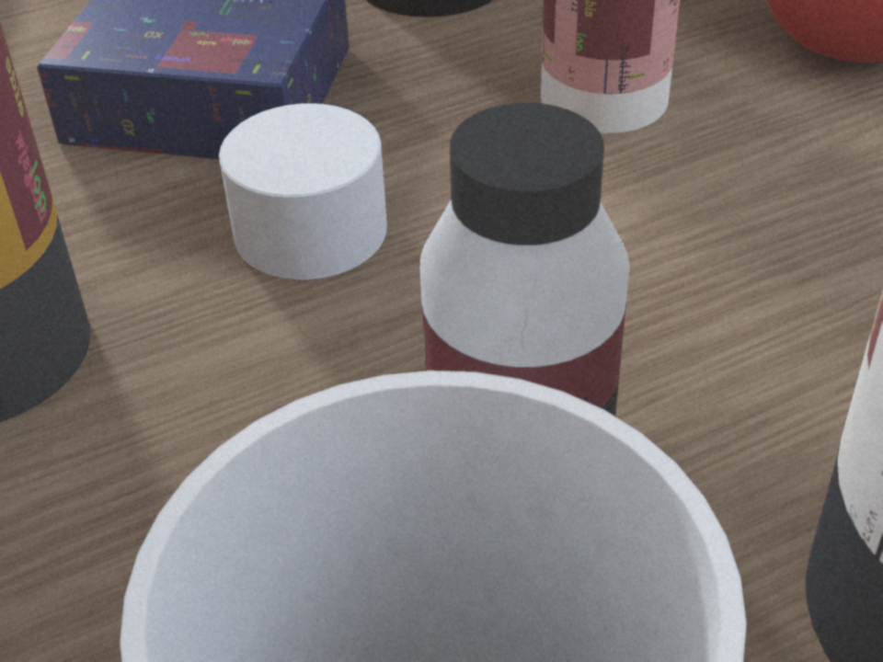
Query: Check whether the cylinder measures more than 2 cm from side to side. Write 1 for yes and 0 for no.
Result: 1
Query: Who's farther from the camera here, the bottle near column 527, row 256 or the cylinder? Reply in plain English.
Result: The cylinder is farther.
